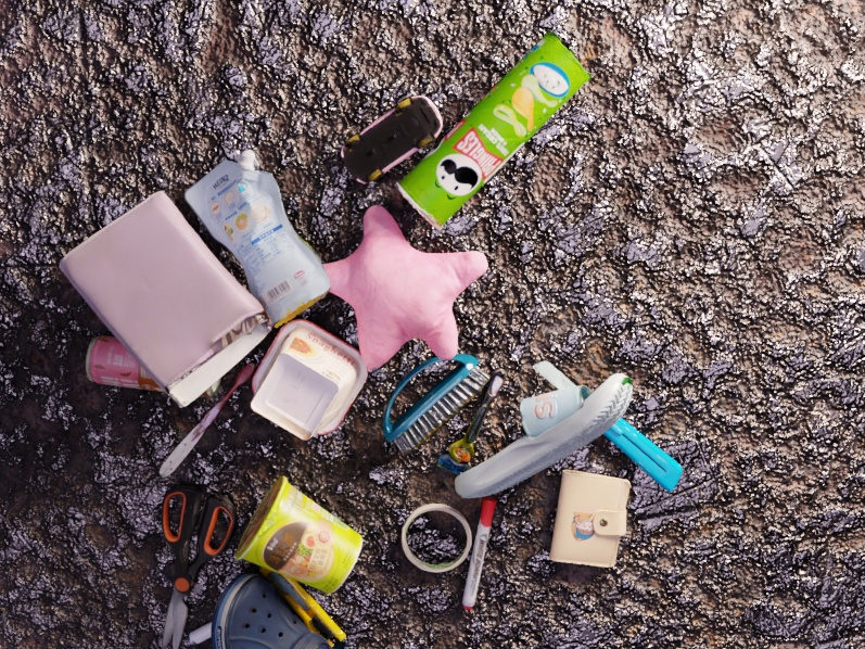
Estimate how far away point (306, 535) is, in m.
1.133
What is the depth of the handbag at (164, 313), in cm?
110.6
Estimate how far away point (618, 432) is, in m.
1.172
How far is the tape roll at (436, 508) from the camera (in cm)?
122.4
